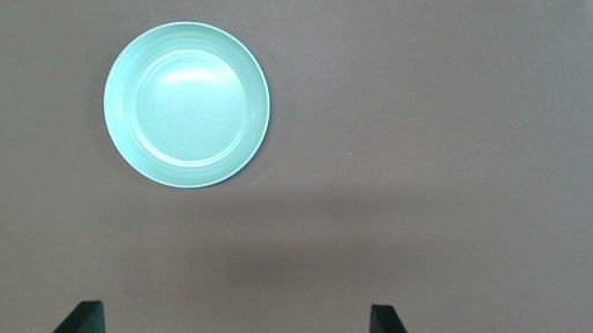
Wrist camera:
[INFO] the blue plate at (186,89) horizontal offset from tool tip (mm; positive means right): -89
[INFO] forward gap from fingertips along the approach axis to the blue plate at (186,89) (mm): 408
